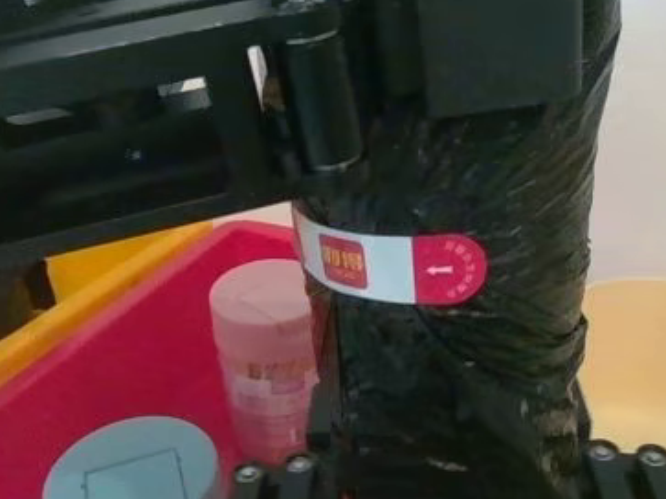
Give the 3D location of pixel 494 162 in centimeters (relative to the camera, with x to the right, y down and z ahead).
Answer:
(2.1, -1.2, 9.4)

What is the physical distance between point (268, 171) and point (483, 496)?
72 millimetres

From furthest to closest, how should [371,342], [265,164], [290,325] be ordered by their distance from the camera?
1. [290,325]
2. [371,342]
3. [265,164]

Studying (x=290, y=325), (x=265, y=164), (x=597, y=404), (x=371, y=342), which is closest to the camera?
(x=265, y=164)

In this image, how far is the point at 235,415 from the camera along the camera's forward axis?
323mm

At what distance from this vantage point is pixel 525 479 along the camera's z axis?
0.116 meters

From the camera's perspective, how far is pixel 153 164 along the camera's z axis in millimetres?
76

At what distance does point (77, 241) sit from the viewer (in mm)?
75

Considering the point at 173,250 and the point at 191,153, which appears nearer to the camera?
the point at 191,153

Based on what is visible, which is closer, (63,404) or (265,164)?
(265,164)

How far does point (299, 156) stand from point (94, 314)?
269 mm

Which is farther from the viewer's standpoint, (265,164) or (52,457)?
(52,457)

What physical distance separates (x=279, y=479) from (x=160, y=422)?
4.19 inches

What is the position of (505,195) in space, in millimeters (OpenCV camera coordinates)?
(24, -7, 97)

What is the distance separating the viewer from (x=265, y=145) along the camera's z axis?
0.075 metres

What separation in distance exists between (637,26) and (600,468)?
0.277m

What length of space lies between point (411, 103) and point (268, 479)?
8.9 cm

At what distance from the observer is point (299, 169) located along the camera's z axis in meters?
0.085

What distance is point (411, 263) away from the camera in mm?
100

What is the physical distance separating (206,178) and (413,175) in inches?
1.21

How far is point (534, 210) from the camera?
0.325 feet

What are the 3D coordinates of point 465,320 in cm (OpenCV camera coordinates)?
(2.0, 1.1, 10.6)

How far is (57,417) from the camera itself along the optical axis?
11.84 inches
